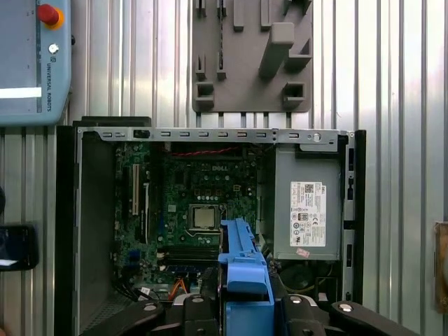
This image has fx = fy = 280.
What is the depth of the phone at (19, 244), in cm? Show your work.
Actual size ≈ 7.8 cm
Opposite edges: (19, 225), (19, 269)
Apparent size = 269 − 225 = 44 px
Depth = focal length × actual size ÷ apparent size = 280 × 7.8 ÷ 44 = 49.6 cm
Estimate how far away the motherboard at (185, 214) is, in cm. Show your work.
Actual size ≈ 24.4 cm
Opposite edges: (115, 213), (257, 217)
Apparent size = √((257 − 115)² + (217 − 213)²) = 142 px
Depth = focal length × actual size ÷ apparent size = 280 × 24.4 ÷ 142 = 48.1 cm
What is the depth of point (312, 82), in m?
0.486
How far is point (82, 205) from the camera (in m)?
0.333
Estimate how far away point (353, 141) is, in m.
0.320
